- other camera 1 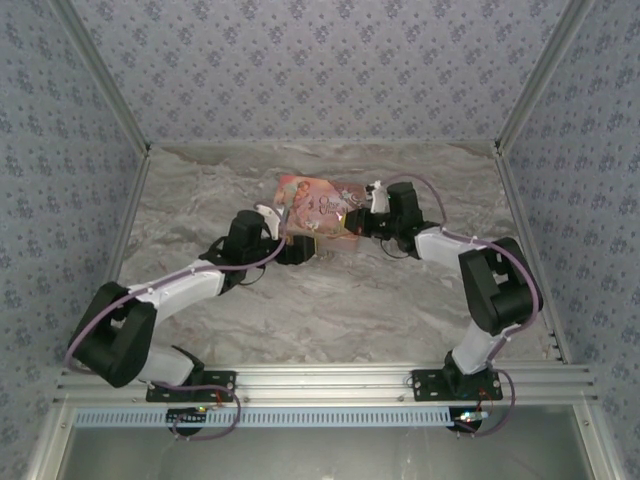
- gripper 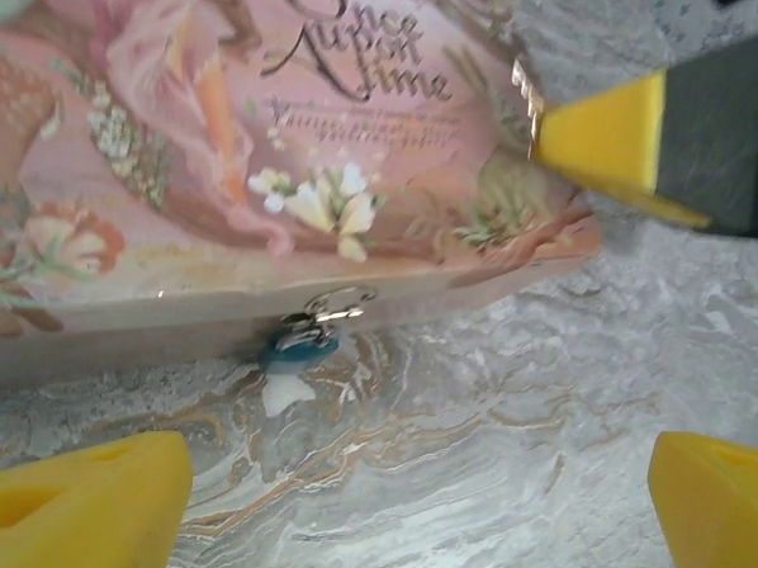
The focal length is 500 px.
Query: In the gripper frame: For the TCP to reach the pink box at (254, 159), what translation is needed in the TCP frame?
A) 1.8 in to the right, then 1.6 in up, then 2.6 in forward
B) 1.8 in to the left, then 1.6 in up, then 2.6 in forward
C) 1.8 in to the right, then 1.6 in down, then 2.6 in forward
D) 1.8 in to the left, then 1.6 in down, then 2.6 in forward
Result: B)
